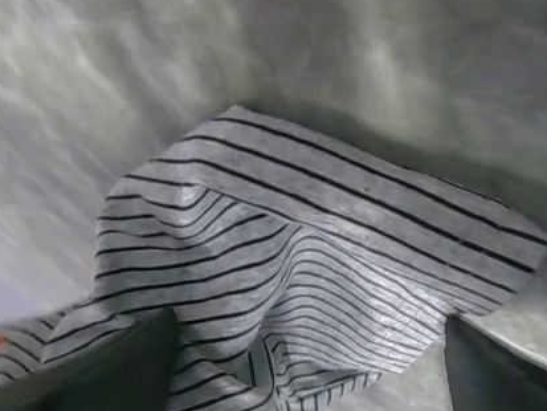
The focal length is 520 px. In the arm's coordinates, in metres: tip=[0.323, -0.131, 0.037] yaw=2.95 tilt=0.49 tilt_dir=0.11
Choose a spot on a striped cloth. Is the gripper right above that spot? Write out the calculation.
Striped cloth: at (310, 263)
Going straight down, the gripper lands at: (325, 295)
Gap right in the picture ≈ -0.005 m
Gap up in the picture ≈ 0.012 m
Picture right, in the arm's axes = (cos(yaw), sin(yaw)) = (cos(2.95), sin(2.95)) = (-0.982, 0.190)
Picture up, in the arm's axes = (-sin(yaw), cos(yaw)) = (-0.190, -0.982)
Move = gap right × picture right + gap up × picture up = -0.005 × (-0.982, 0.190) + 0.012 × (-0.190, -0.982) = (0.003, -0.013) m
Goal = tip + move = (0.323, -0.131) + (0.003, -0.013) = (0.326, -0.144) m
Distance to move = √(0.003² + (-0.013)²) = 0.013 m
Lined up (within 0.02 m)? 0.013 < 0.02, so yes
